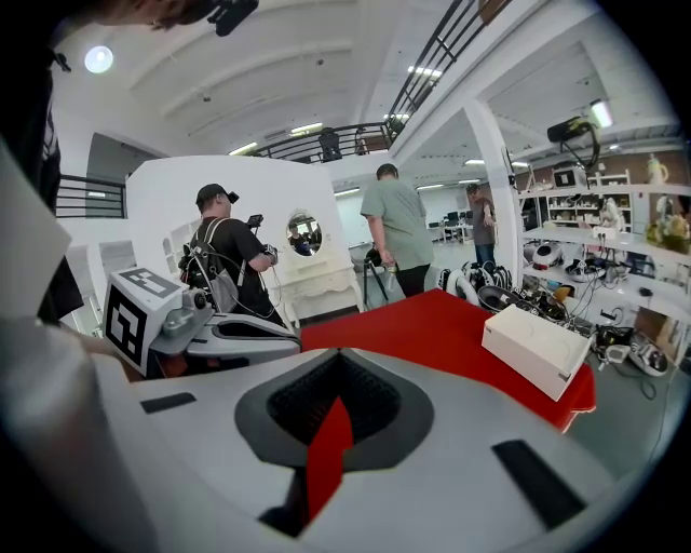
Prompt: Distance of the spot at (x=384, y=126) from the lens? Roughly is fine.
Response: 3.3 m

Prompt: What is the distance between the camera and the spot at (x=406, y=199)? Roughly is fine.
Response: 1.2 m

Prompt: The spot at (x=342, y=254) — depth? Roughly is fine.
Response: 2.2 m

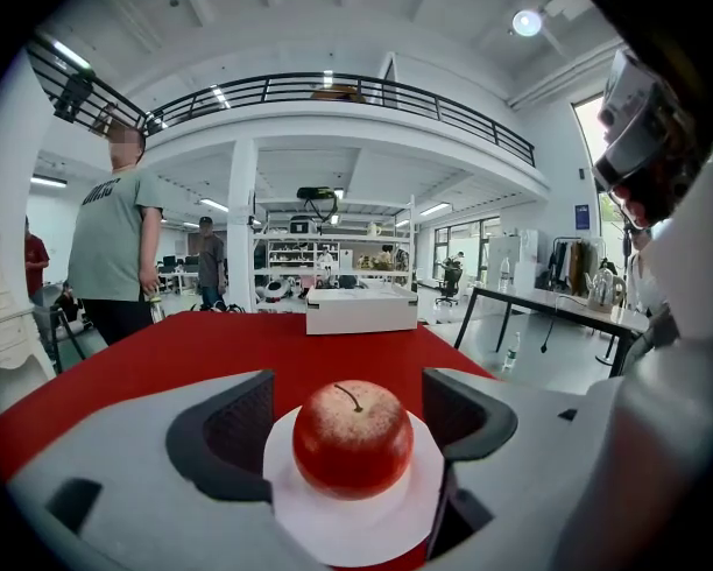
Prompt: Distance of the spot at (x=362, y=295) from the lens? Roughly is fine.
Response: 0.4 m

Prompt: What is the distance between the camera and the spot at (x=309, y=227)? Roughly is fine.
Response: 2.1 m

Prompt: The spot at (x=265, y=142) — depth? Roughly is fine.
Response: 1.7 m

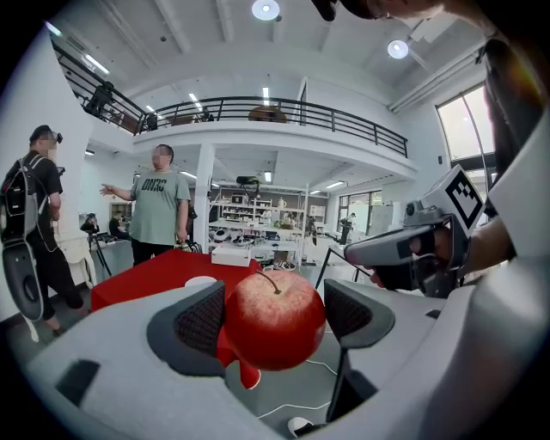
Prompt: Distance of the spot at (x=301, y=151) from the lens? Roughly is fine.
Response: 2.5 m

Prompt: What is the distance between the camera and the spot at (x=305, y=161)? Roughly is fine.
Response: 3.6 m

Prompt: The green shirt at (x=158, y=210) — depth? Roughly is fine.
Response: 1.0 m

